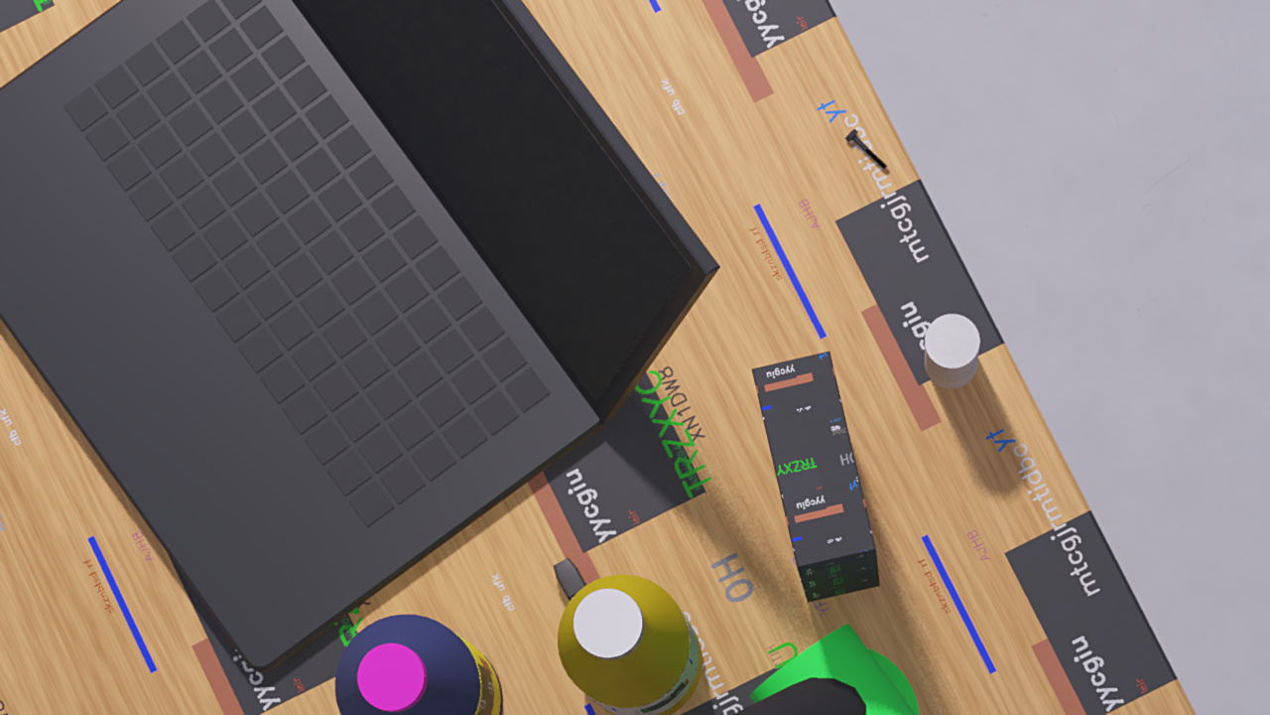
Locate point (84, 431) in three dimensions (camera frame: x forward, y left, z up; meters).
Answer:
(2.138, 0.273, -0.037)

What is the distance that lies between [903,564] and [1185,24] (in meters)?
1.050

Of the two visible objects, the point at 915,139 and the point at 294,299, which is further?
the point at 915,139

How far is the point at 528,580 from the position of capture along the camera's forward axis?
2.125m

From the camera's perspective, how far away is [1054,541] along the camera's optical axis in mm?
2110

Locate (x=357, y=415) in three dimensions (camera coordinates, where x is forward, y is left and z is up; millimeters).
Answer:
(2129, 137, -29)

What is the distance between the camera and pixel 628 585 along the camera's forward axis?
196.5cm

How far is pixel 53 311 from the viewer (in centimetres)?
214.7

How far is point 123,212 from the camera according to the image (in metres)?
2.152

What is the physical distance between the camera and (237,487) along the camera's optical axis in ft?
6.984

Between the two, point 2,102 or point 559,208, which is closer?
point 559,208

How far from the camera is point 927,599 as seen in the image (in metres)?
2.110

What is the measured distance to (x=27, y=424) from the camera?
7.061 feet

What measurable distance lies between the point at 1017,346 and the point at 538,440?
980mm

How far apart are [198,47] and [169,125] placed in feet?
0.139

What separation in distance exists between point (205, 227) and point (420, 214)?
107 millimetres
